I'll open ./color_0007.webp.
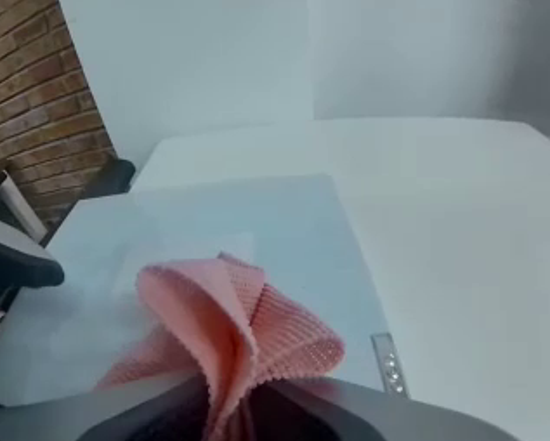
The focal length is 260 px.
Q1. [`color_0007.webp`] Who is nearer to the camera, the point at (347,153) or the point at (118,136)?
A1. the point at (347,153)

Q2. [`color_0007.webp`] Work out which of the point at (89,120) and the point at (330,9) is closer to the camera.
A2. the point at (330,9)

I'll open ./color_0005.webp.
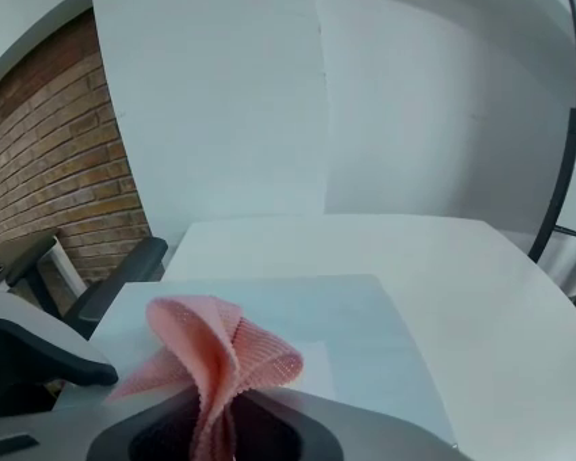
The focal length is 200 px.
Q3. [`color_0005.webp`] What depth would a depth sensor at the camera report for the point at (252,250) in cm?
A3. 33.7 cm

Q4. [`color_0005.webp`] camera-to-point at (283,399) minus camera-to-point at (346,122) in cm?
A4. -49.3 cm

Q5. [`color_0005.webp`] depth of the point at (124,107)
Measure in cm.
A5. 31.2 cm

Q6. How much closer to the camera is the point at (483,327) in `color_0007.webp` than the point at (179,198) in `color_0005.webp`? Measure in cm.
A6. 24.8 cm

